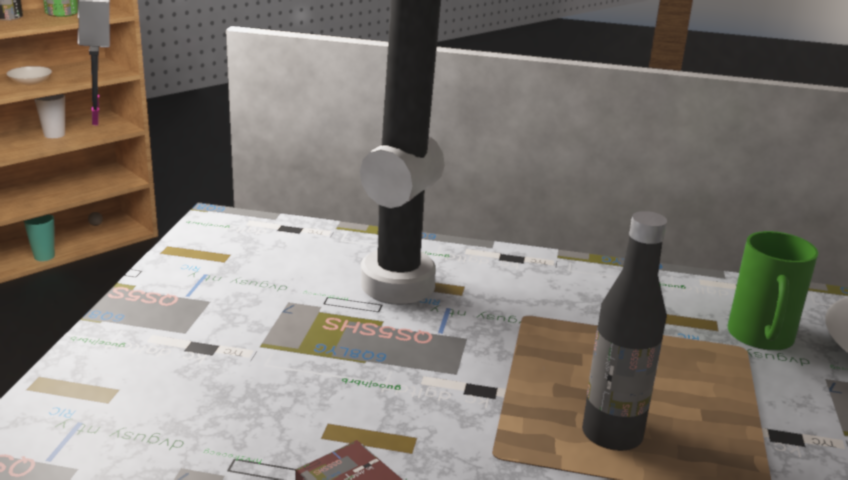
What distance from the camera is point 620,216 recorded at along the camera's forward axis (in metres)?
1.415

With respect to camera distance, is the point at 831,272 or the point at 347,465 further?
the point at 831,272

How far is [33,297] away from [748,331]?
1.817 meters

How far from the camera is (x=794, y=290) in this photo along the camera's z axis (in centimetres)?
104.0

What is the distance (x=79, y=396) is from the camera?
0.935 metres

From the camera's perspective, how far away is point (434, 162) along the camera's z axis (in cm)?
108.5

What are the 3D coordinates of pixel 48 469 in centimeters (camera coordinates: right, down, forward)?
(-33.4, 20.4, 83.9)

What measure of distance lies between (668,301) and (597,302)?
0.090 m

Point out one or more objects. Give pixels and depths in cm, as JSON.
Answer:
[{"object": "mug", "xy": [771, 290], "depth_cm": 104.3}]

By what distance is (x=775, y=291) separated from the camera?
1042 mm

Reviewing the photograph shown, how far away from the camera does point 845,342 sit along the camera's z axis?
3.501 ft

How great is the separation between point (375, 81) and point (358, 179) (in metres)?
0.162

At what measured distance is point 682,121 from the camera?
1.335 m

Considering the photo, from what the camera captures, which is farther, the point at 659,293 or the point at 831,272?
the point at 831,272

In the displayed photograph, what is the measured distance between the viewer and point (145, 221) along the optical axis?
264.6cm

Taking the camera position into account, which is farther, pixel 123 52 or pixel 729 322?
pixel 123 52

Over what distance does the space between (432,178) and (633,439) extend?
0.377 metres

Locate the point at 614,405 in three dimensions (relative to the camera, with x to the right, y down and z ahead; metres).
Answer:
(0.177, 0.154, 0.876)
